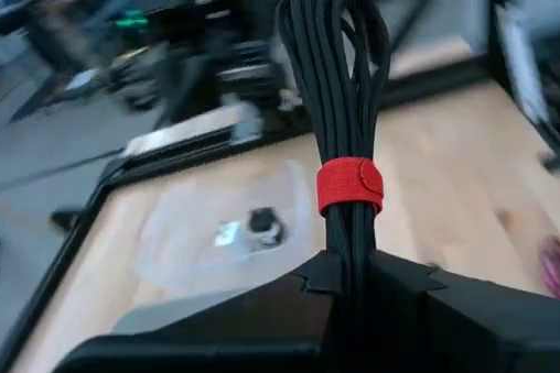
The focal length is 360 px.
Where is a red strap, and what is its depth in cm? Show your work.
Location: (348, 177)
Opposite edges: (318, 187), (382, 184)
Apparent size = √((382 - 318)² + (187 - 184)²) = 64 px
Real size ≈ 1.9 cm
Depth = focal length × real size / apparent size = 360 × 1.9 / 64 = 10.7 cm
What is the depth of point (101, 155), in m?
2.950
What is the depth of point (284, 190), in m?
0.547
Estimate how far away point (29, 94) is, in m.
4.400
